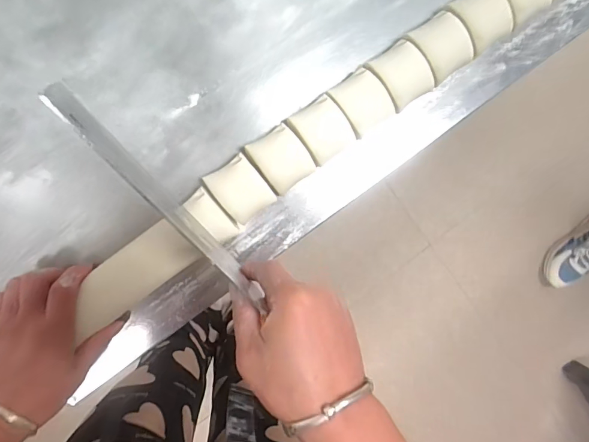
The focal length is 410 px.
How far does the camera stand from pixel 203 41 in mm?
378

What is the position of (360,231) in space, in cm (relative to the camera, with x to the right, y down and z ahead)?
(18.8, 3.0, 118.1)

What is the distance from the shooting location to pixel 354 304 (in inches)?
47.57

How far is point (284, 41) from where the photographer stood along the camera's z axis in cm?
38.9

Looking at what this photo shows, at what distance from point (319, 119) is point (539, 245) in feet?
3.589

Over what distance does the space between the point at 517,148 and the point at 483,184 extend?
0.188m

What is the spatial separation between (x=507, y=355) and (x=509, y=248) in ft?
1.122

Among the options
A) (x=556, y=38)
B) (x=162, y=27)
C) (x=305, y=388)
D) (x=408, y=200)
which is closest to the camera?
(x=305, y=388)

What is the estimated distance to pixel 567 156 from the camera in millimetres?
1229

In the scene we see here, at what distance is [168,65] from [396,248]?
0.945 metres

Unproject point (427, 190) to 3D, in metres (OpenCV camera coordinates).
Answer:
(0.380, -0.088, 1.174)

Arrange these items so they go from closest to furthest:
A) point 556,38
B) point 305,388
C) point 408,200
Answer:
point 305,388 < point 556,38 < point 408,200

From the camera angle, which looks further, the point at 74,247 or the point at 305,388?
the point at 74,247

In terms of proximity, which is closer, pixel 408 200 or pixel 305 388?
pixel 305 388

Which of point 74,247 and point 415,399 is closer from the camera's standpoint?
point 74,247

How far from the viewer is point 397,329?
1.229 meters

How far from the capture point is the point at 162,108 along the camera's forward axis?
1.251ft

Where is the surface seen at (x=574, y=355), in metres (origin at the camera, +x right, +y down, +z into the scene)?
(0.892, 0.428, 1.310)

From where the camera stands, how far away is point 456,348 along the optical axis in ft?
4.161

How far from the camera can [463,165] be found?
3.828ft

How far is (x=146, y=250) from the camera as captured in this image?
1.272 ft

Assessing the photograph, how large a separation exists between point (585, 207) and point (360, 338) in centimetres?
78.2

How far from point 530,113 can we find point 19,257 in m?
1.312
